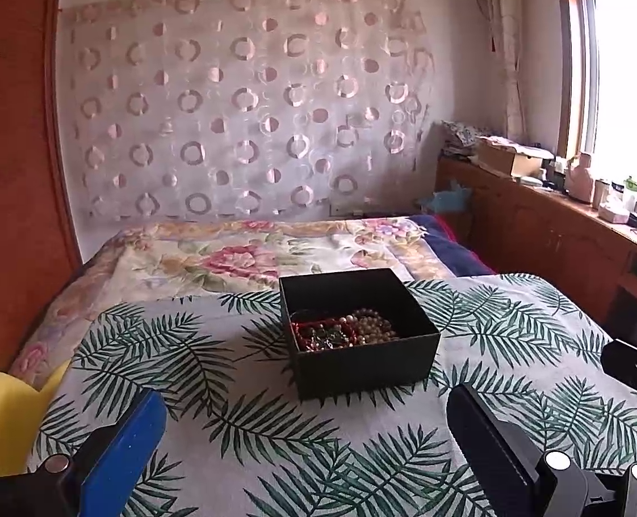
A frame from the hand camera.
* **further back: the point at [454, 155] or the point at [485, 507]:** the point at [454, 155]
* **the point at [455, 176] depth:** 210 cm
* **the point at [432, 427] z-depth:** 26 cm
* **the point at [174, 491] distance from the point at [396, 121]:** 228 cm
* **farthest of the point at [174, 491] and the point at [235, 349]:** the point at [235, 349]
